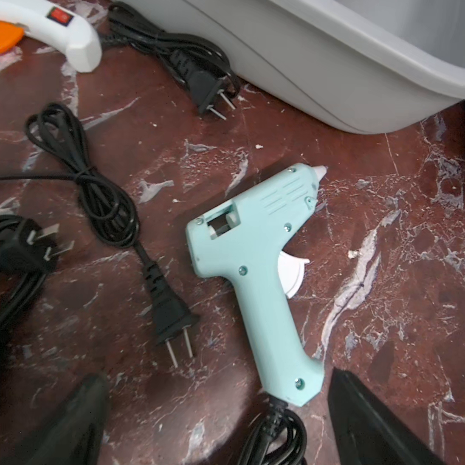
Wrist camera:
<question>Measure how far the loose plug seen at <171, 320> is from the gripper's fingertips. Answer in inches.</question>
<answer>2.7</answer>
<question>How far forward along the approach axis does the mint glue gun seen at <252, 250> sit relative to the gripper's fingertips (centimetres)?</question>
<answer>8.2</answer>
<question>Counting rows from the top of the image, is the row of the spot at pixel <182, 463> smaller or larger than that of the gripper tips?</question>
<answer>larger</answer>
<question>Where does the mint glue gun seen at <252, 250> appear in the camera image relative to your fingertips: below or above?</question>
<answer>above</answer>
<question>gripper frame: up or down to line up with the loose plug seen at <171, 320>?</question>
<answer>down</answer>
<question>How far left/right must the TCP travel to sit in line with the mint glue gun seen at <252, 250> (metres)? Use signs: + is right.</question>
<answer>+0.020</answer>
